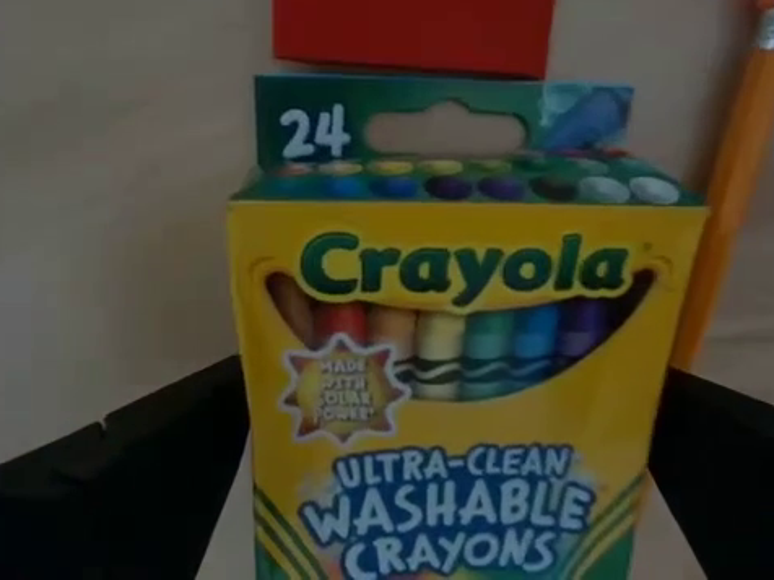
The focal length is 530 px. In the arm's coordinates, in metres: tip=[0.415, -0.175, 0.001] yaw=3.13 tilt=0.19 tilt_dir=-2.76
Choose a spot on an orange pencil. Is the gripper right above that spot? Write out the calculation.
Orange pencil: at (761, 86)
Where the gripper would land: (447, 384)
Offset right in the picture ~ 0.057 m
Offset up in the picture ~ 0.059 m
Picture right, in the arm's axes = (cos(yaw), sin(yaw)) = (cos(3.13), sin(3.13)) = (-1.000, 0.012)
Picture up, in the arm's axes = (-sin(yaw), cos(yaw)) = (-0.012, -1.000)
Move = offset right * picture right + offset up * picture up = 0.057 * (-1.000, 0.012) + 0.059 * (-0.012, -1.000) = (-0.058, -0.058) m
New position = tip + move = (0.415, -0.175) + (-0.058, -0.058) = (0.357, -0.233) m
Distance to move = sqrt((-0.058)**2 + (-0.058)**2) = 0.082 m
Lined up (within 0.02 m)? 0.082 >= 0.02, so no
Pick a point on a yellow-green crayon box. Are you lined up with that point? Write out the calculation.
Yellow-green crayon box: at (457, 285)
Where the gripper would land: (447, 384)
Offset right in the picture ~ -0.005 m
Offset up in the picture ~ 0.027 m
Picture right, in the arm's axes = (cos(yaw), sin(yaw)) = (cos(3.13), sin(3.13)) = (-1.000, 0.012)
Picture up, in the arm's axes = (-sin(yaw), cos(yaw)) = (-0.012, -1.000)
Move = offset right * picture right + offset up * picture up = -0.005 * (-1.000, 0.012) + 0.027 * (-0.012, -1.000) = (0.005, -0.027) m
New position = tip + move = (0.415, -0.175) + (0.005, -0.027) = (0.420, -0.202) m
Distance to move = sqrt(0.005**2 + (-0.027)**2) = 0.027 m
Lined up (within 0.02 m)? 0.027 >= 0.02, so no
